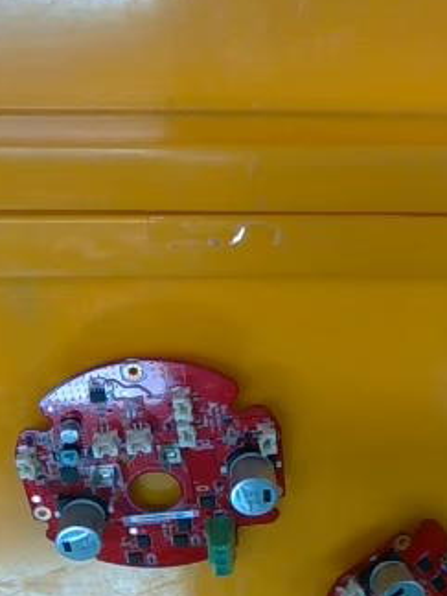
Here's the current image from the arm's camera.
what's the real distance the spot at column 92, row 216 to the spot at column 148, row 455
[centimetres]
10
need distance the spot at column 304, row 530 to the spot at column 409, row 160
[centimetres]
15
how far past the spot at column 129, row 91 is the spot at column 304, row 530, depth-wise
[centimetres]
4
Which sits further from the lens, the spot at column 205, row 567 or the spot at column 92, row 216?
spot at column 205, row 567
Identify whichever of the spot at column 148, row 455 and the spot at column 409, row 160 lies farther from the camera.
spot at column 148, row 455
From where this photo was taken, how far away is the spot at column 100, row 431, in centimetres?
24
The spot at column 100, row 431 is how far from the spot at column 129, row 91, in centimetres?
11
